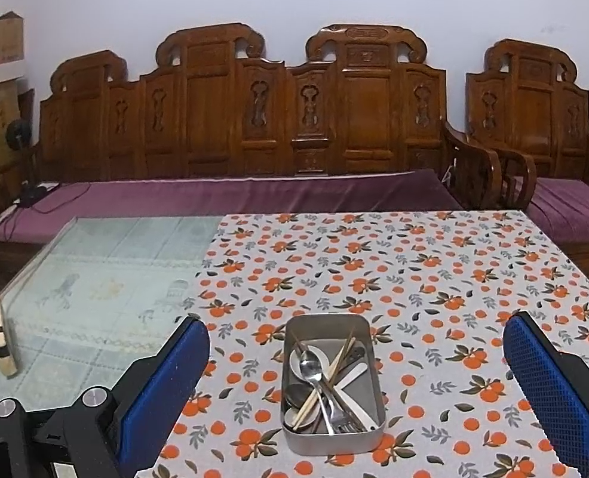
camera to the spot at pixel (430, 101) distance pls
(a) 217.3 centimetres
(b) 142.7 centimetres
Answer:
(b) 142.7 centimetres
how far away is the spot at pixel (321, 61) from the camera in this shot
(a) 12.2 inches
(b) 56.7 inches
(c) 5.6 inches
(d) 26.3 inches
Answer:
(b) 56.7 inches
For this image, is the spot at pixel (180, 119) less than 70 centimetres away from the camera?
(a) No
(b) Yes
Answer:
(a) No
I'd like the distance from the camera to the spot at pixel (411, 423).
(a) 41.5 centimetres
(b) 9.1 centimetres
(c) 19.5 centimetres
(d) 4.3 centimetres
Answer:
(a) 41.5 centimetres
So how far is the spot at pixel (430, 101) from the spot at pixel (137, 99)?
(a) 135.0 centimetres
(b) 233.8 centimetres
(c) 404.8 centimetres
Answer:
(a) 135.0 centimetres
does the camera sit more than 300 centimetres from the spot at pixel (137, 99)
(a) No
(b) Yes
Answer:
(a) No
